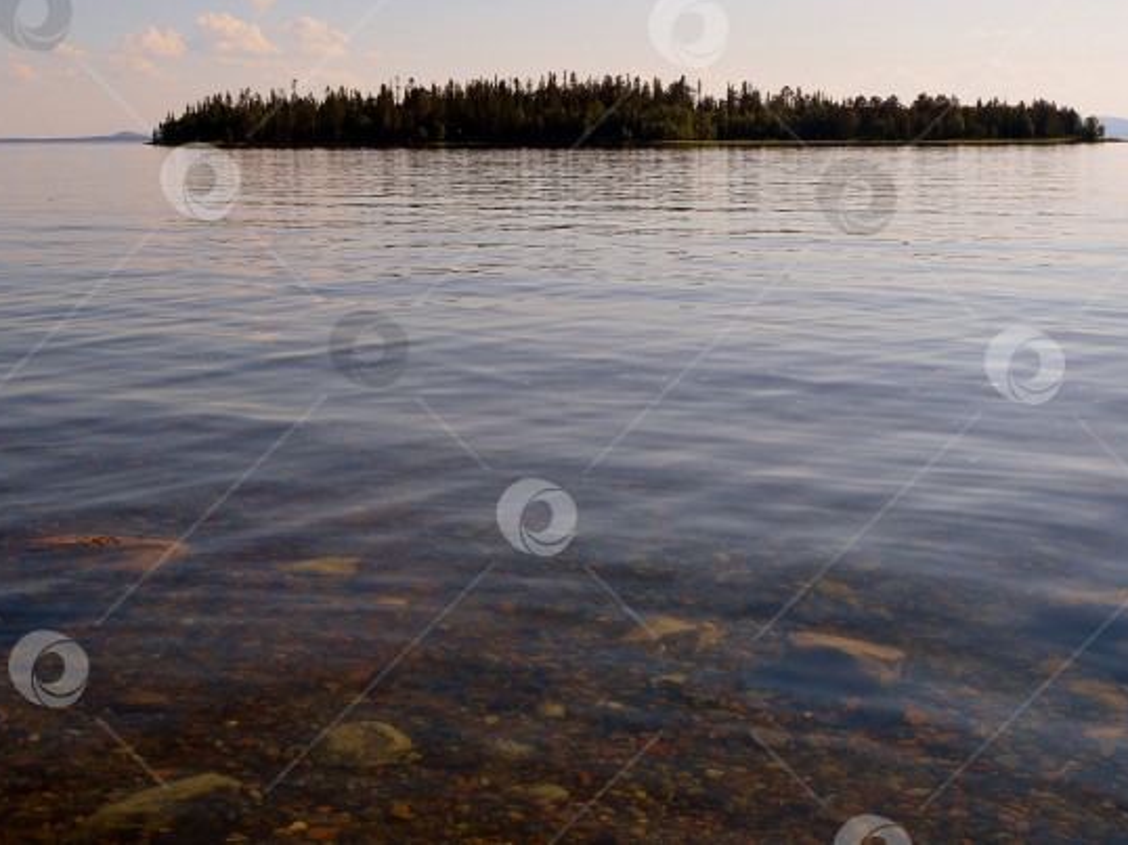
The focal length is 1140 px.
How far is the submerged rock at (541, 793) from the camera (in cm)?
592.6
